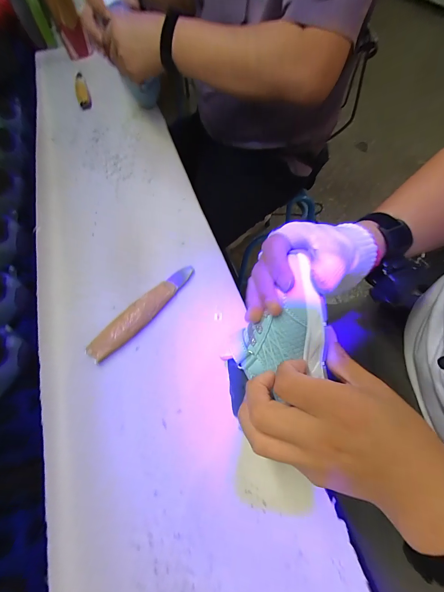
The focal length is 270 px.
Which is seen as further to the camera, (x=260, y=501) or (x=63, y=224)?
(x=63, y=224)

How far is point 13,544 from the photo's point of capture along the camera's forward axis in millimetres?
298

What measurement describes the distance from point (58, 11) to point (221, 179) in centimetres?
57.2

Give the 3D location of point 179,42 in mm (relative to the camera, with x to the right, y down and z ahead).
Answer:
(-64, -380, 409)

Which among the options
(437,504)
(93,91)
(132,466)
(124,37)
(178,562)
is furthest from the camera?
(93,91)

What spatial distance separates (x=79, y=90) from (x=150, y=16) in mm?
302

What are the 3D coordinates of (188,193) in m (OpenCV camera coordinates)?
(-0.057, -0.173, 0.460)

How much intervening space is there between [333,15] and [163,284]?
16.41 inches

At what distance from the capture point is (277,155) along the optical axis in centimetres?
66.7

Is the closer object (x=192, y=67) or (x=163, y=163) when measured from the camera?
(x=192, y=67)

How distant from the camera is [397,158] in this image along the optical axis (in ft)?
5.721

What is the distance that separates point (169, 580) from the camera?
9.10 inches

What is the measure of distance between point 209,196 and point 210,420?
0.614m

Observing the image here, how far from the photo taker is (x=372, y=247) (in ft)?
0.916

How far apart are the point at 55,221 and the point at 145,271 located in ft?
0.600

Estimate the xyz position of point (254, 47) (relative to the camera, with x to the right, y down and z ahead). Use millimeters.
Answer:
(46, -352, 388)

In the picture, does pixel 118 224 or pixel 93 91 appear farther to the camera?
pixel 93 91

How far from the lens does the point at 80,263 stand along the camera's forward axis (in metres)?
0.403

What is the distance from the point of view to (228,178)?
0.721 meters

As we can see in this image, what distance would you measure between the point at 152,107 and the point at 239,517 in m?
0.745

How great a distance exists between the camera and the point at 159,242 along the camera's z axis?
409 mm

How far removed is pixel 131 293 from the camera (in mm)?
376

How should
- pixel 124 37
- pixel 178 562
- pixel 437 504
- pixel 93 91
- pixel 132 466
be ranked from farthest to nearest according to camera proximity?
pixel 93 91 → pixel 124 37 → pixel 132 466 → pixel 178 562 → pixel 437 504
